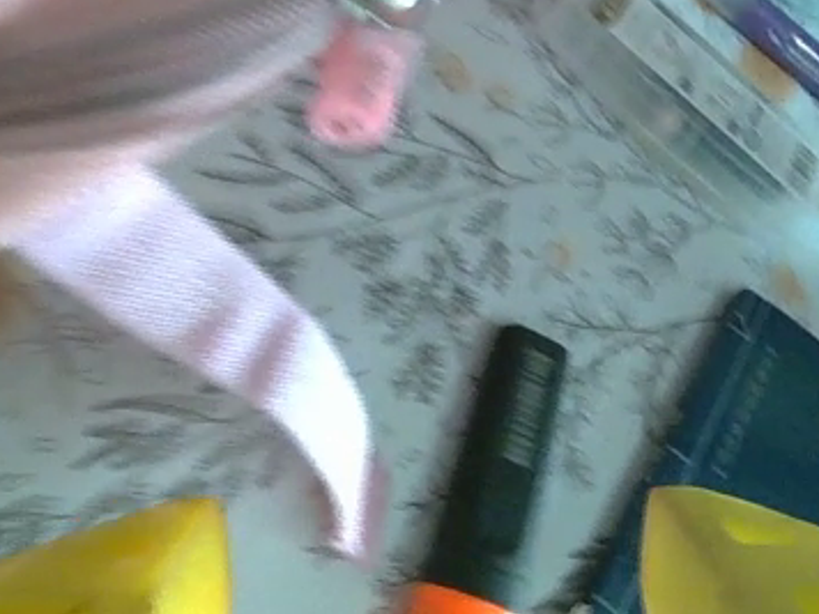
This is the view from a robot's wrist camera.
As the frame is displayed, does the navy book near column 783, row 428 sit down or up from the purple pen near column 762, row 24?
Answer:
Down.
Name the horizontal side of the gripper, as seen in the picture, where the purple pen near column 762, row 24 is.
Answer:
Right.
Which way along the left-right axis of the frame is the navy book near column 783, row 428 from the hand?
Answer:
Right.
